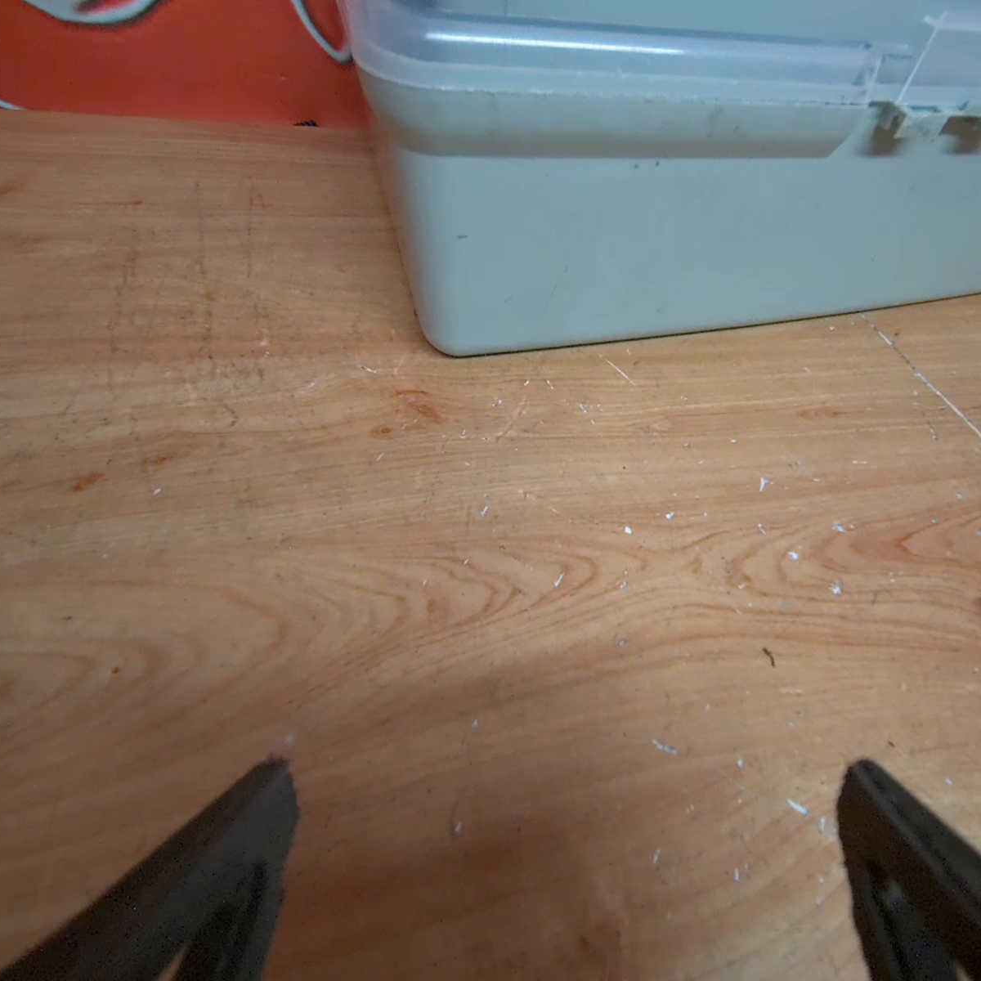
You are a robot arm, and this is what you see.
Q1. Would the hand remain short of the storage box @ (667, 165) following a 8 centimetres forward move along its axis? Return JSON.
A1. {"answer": true}

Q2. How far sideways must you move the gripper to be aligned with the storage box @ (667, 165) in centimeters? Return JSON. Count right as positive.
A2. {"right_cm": 3.7}

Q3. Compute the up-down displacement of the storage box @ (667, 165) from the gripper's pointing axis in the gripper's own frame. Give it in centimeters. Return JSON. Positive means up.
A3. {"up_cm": 9.1}

